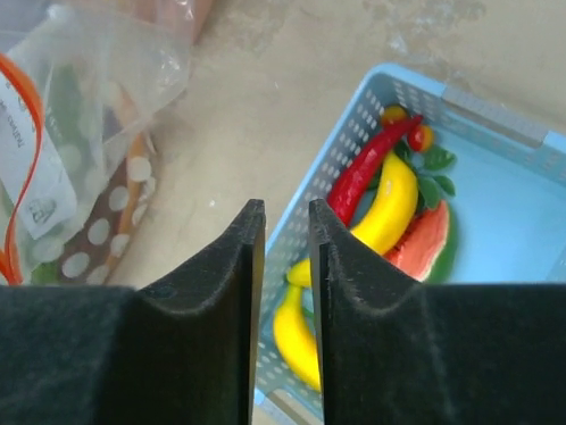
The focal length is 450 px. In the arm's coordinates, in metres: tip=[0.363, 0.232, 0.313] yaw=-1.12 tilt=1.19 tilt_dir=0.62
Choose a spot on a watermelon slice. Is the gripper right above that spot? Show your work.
Watermelon slice: at (424, 252)
Spot straight below the gripper: (409, 251)
Gap right in the picture ≈ 0.017 m
Gap up in the picture ≈ -0.002 m
Picture right, in the arm's axes = (cos(yaw), sin(yaw)) = (cos(-1.12), sin(-1.12)) = (0.436, -0.900)
Picture up, in the arm's axes = (-sin(yaw), cos(yaw)) = (0.900, 0.436)
Move = gap right × picture right + gap up × picture up = 0.017 × (0.436, -0.900) + (-0.002) × (0.900, 0.436) = (0.006, -0.016) m
Target = tip + move = (0.363, 0.232) + (0.006, -0.016) = (0.369, 0.216) m
Length of the move = √(0.006² + (-0.016)²) = 0.017 m
Lined up (within 0.02 m)? 0.017 < 0.02, so yes
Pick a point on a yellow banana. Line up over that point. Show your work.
Yellow banana: at (386, 221)
Spot straight below the gripper: (409, 251)
Gap right in the picture ≈ -0.011 m
Gap up in the picture ≈ 0.024 m
Picture right, in the arm's axes = (cos(yaw), sin(yaw)) = (cos(-1.12), sin(-1.12)) = (0.436, -0.900)
Picture up, in the arm's axes = (-sin(yaw), cos(yaw)) = (0.900, 0.436)
Move = gap right × picture right + gap up × picture up = -0.011 × (0.436, -0.900) + 0.024 × (0.900, 0.436) = (0.017, 0.020) m
Target = tip + move = (0.363, 0.232) + (0.017, 0.020) = (0.380, 0.252) m
Length of the move = √(0.017² + 0.020²) = 0.026 m
Already lined up (within 0.02 m)? 0.026 ≥ 0.02, so no
